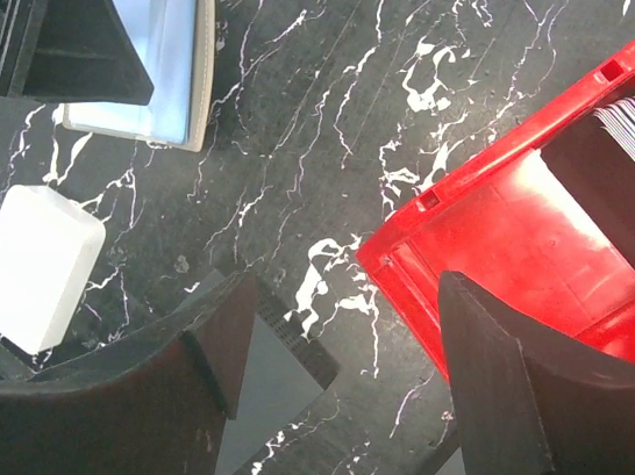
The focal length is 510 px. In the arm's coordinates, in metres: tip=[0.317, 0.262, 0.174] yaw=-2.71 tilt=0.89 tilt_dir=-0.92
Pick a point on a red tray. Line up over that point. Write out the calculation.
Red tray: at (497, 225)
Where the gripper would land: (414, 247)
Offset right in the image: about 0.047 m
Offset up in the image: about 0.012 m
Image right, in the arm's axes = (cos(yaw), sin(yaw)) = (cos(-2.71), sin(-2.71)) = (-0.908, -0.418)
Image up, in the arm's axes = (-sin(yaw), cos(yaw)) = (0.418, -0.908)
Move = offset right * image right + offset up * image up = 0.047 * (-0.908, -0.418) + 0.012 * (0.418, -0.908) = (-0.038, -0.031) m
New position = tip + move = (0.317, 0.262) + (-0.038, -0.031) = (0.279, 0.231) m
Length of the move = sqrt((-0.038)^2 + (-0.031)^2) = 0.049 m
Lined up before the move (within 0.02 m)? 0.049 >= 0.02, so no
